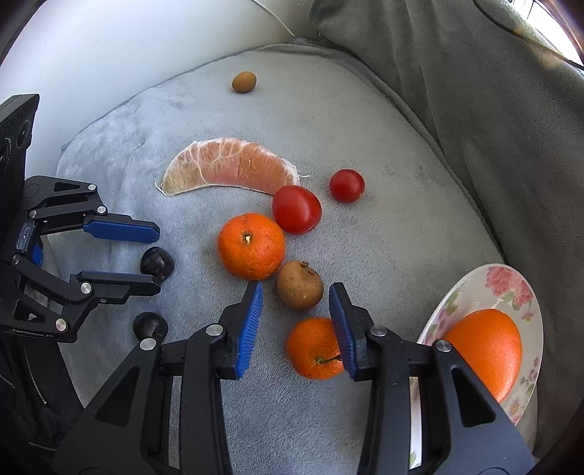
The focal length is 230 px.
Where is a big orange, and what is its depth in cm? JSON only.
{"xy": [250, 241], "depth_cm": 11.9}
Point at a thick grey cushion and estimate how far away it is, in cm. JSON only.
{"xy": [398, 248], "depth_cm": 15.1}
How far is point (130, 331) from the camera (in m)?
0.115
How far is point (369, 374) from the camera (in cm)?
6.3
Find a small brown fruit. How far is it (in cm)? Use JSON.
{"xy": [299, 284], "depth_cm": 11.8}
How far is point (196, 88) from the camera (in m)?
0.221
